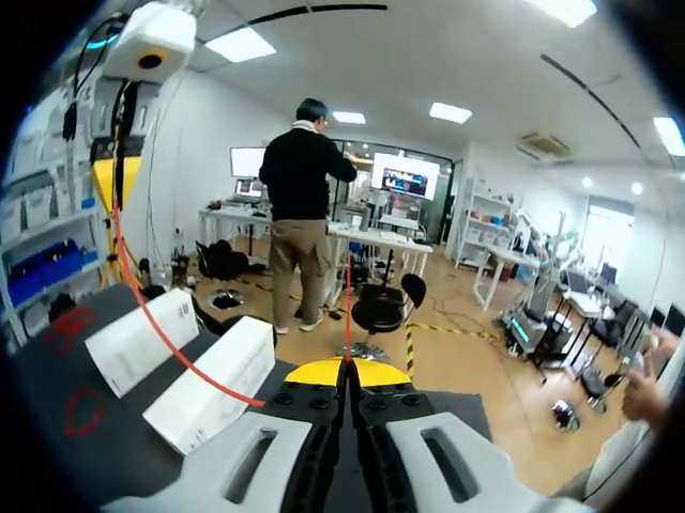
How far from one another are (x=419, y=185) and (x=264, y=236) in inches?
120.61

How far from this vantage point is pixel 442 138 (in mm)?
4017

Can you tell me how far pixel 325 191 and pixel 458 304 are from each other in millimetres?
2182

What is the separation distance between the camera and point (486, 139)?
3.16 meters

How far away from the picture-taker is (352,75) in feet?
7.10

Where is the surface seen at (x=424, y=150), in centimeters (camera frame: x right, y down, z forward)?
(195.1, -286.9, 506.0)

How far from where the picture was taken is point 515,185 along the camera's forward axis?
352.2cm

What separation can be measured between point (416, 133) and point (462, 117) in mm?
1637

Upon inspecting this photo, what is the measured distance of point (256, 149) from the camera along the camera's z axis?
2.07m

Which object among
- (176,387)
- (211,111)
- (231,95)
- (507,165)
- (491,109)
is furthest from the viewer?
(507,165)

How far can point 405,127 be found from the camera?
3.97 meters

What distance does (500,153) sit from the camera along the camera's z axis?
3441 mm

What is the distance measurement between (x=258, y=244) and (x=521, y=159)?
5439 millimetres

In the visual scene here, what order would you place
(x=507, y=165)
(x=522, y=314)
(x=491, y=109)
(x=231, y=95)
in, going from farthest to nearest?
(x=507, y=165) → (x=231, y=95) → (x=491, y=109) → (x=522, y=314)

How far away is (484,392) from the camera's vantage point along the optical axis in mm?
1209

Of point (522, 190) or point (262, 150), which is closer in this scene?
point (262, 150)

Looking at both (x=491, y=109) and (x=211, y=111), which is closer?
(x=491, y=109)

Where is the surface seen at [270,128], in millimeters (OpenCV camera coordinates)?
(-1626, -2771, 3908)

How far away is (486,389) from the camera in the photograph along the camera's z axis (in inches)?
48.70

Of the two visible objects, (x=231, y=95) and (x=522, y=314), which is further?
(x=231, y=95)

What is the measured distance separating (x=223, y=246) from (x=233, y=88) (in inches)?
111.07

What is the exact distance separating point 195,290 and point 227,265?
2.143 feet

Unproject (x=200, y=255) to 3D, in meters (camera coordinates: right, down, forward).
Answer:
(-1.212, -0.048, 1.569)
